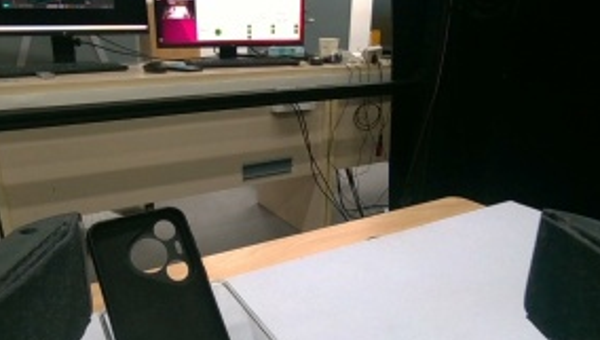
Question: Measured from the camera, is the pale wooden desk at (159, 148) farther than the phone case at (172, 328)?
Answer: Yes

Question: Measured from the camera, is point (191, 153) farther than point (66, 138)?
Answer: Yes

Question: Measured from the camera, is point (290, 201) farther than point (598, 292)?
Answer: Yes

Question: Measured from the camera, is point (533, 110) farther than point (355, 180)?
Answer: No

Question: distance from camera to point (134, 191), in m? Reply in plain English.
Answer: In this image, the depth of point (134, 191) is roughly 1.5m.

